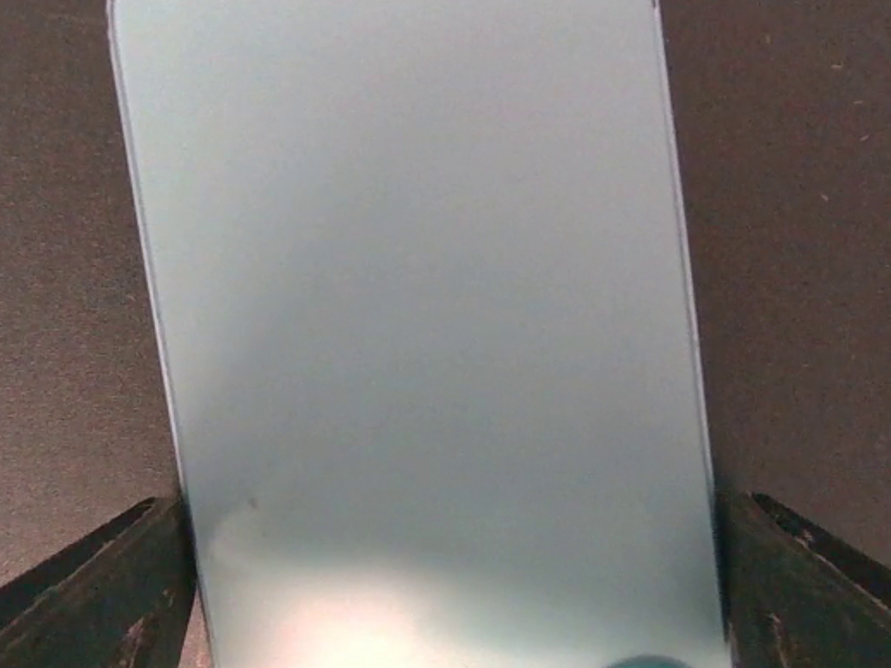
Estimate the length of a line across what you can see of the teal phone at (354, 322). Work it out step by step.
True size ≈ 7.2 cm
Opposite edges: (159, 346), (690, 282)
Size in pixels = √((690 − 159)² + (346 − 282)²) = 535 px
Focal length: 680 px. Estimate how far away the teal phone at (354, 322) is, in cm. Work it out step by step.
Distance = focal length × true size ÷ size in pixels = 680 × 7.2 ÷ 535 = 9.2 cm
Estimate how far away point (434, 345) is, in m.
0.09
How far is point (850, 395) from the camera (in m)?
0.10
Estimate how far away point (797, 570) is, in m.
0.07
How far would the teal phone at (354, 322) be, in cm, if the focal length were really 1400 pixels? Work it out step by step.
Distance = focal length × true size ÷ size in pixels = 1400 × 7.2 ÷ 535 = 18.8 cm
